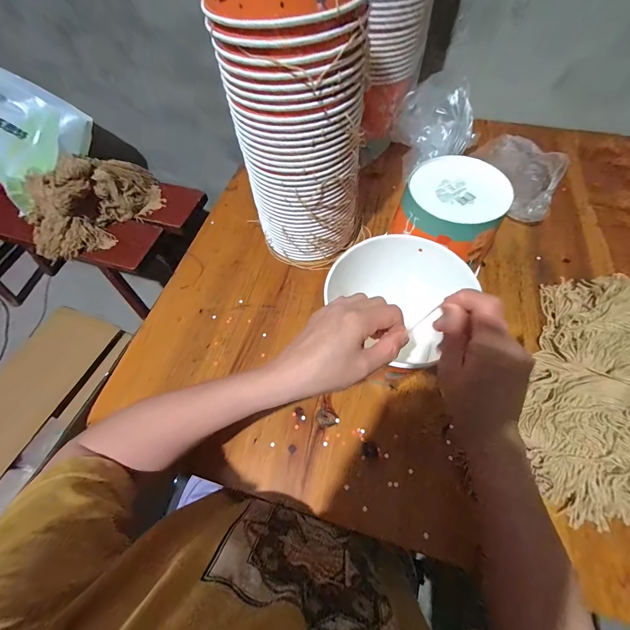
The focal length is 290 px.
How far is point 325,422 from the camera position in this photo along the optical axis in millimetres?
381

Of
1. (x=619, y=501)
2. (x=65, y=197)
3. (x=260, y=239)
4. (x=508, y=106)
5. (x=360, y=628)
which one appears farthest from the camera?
(x=65, y=197)

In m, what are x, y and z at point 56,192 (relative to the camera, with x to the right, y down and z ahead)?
(-0.649, -0.307, 0.724)

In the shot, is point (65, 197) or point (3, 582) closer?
point (3, 582)

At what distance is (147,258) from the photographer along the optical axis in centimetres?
81.7

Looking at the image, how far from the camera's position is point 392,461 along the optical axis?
355 millimetres

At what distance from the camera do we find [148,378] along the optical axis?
0.44 metres

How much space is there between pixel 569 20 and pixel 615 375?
0.64m

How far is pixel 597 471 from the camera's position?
0.987 ft

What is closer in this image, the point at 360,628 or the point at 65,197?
the point at 360,628

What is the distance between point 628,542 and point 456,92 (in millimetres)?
698

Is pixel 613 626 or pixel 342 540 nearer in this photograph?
pixel 342 540

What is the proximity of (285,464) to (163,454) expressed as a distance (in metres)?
0.15

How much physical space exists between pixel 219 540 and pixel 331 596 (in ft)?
0.33

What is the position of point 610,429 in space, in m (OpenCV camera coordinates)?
(0.315, 0.122, 0.307)

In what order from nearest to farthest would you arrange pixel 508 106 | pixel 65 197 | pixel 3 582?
pixel 3 582
pixel 508 106
pixel 65 197

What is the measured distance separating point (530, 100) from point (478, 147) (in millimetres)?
153

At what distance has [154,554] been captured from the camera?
0.22 metres

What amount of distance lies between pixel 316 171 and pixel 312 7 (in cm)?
14.2

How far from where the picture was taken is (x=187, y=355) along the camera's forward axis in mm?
439

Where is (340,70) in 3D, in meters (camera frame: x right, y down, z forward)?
(0.025, -0.237, 0.280)

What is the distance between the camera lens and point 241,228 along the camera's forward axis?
557 mm

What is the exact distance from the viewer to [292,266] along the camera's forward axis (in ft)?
1.64
